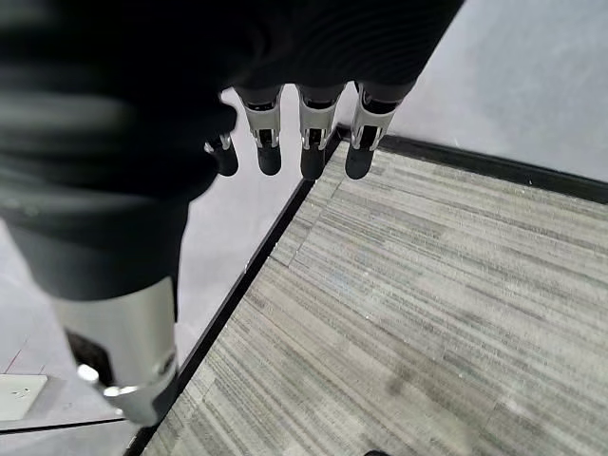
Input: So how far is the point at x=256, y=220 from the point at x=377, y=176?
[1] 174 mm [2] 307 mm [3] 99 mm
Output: 2
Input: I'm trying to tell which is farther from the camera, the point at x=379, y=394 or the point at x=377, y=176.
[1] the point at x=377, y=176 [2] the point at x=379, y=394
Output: 1
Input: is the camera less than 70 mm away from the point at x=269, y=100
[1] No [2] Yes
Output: 1
